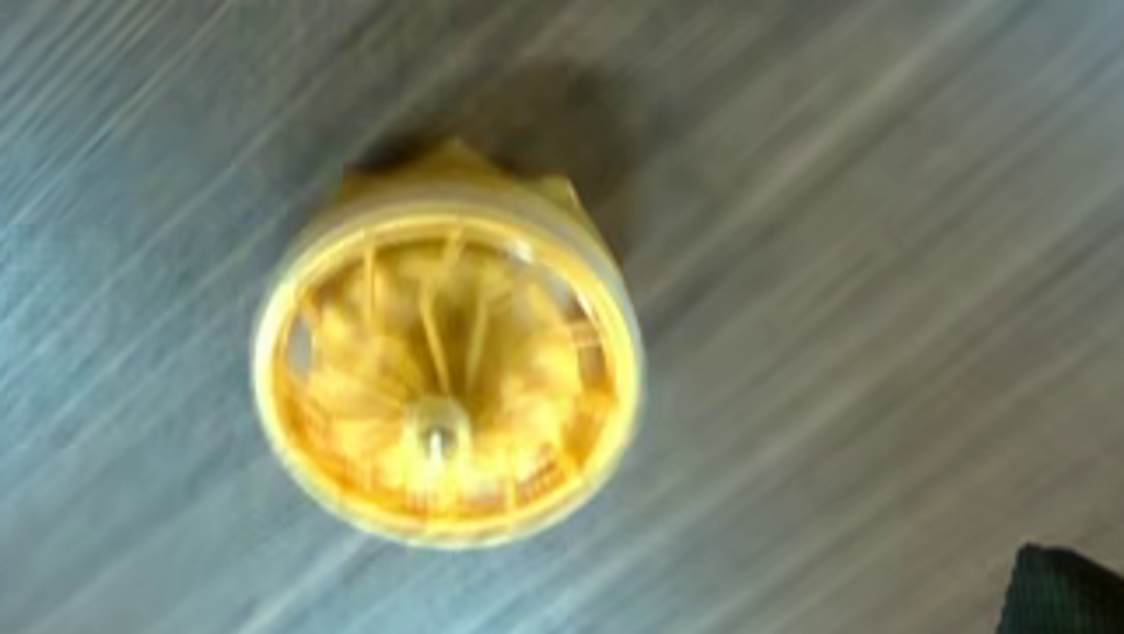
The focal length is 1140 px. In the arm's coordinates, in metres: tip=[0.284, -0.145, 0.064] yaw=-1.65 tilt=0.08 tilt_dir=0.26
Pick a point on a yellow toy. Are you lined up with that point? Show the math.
Yellow toy: pixel (442, 338)
Going straight down, the gripper lands at: (457, 312)
Offset right in the picture ~ -0.002 m
Offset up in the picture ~ -0.004 m
Picture right, in the arm's axes = (cos(yaw), sin(yaw)) = (cos(-1.65), sin(-1.65)) = (-0.079, -0.997)
Picture up, in the arm's axes = (-sin(yaw), cos(yaw)) = (0.997, -0.079)
Move = offset right * picture right + offset up * picture up = -0.002 * (-0.079, -0.997) + (-0.004) * (0.997, -0.079) = (-0.004, 0.002) m
New position = tip + move = (0.284, -0.145) + (-0.004, 0.002) = (0.280, -0.143) m
Distance to move = sqrt((-0.004)**2 + 0.002**2) = 0.004 m
Lined up (within 0.02 m)? 0.004 < 0.02, so yes
